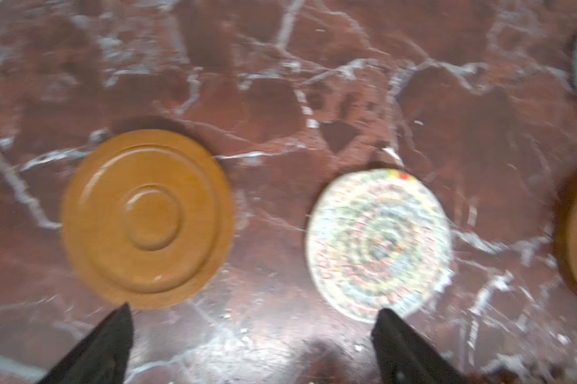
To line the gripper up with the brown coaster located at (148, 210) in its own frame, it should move 2.6 in left and 1.2 in down.
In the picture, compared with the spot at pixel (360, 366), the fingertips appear higher.
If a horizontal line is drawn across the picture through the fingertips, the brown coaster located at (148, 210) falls above it.
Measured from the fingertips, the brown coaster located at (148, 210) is 4.9 in away.
